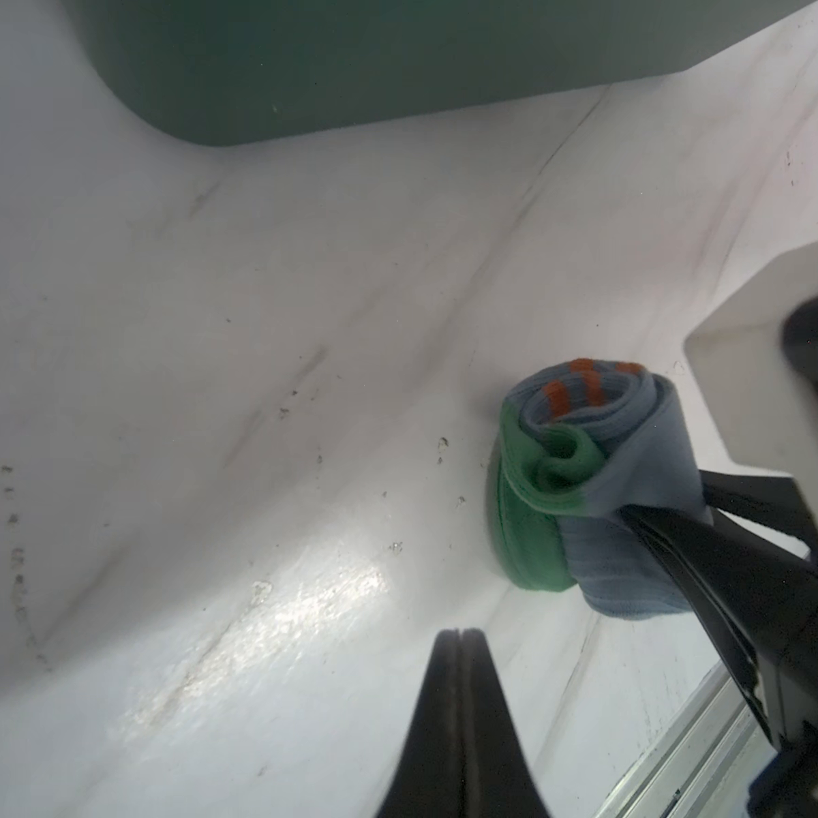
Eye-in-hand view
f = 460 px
To center the gripper on the green divided tray at 233,72, go left or right? Answer: Easy: left.
What is the depth gap between the gripper fingertips and the green divided tray at 233,72, along the approach direction only? Answer: 5.1 centimetres more.
Estimate the vertical offset, in the end effector's frame, from the end-effector axis to the green divided tray at 233,72. Answer: 10.1 centimetres up in the tool frame.
